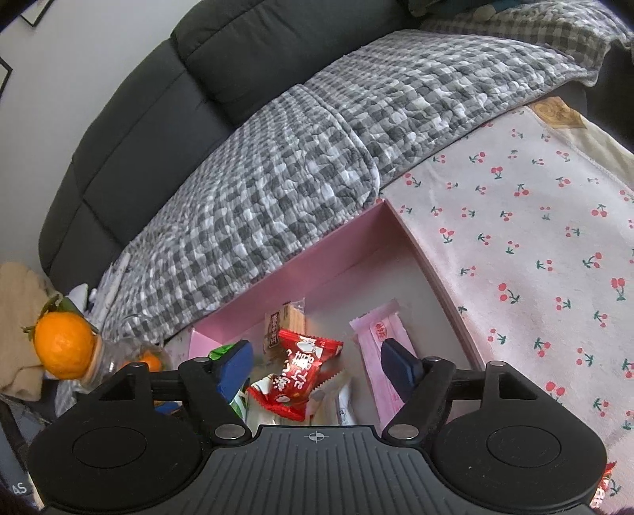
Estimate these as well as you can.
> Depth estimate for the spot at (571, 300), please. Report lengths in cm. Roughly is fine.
14 centimeters
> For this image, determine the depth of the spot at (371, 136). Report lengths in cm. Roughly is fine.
29 centimeters
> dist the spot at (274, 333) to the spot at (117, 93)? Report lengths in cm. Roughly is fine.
98 centimeters
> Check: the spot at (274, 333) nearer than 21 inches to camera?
yes
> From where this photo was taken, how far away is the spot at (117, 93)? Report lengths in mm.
664 millimeters
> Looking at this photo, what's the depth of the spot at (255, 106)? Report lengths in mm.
638 millimeters
